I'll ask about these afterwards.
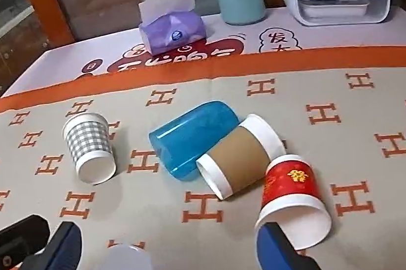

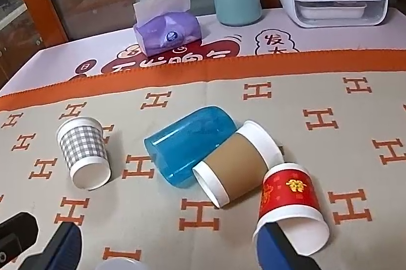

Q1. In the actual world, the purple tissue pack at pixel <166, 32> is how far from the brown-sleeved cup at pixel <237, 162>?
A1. 0.416 m

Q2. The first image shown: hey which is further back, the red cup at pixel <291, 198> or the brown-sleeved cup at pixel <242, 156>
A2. the brown-sleeved cup

